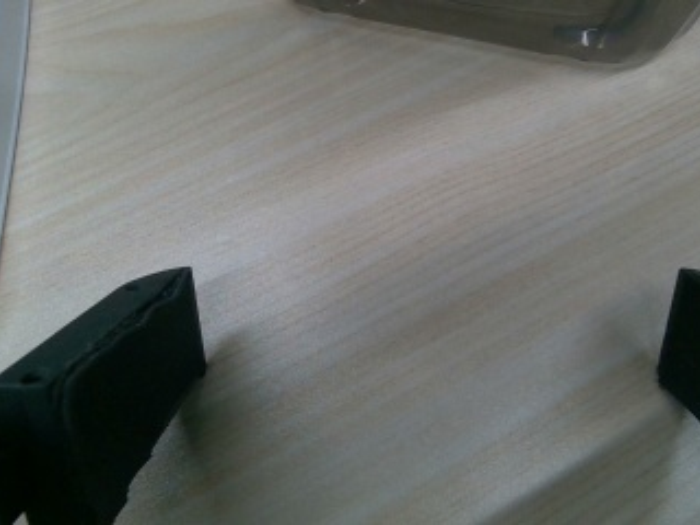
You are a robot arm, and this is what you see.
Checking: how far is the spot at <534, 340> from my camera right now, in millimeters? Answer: Roughly 102 millimeters.
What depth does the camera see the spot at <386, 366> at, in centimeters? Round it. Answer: Estimated at 10 centimeters.
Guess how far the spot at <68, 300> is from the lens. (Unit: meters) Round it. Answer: 0.12 meters, roughly.
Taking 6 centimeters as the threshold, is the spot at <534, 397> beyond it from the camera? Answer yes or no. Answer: yes
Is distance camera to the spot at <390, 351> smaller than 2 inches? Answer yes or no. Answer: no
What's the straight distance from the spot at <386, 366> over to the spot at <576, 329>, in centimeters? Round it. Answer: ~4 centimeters
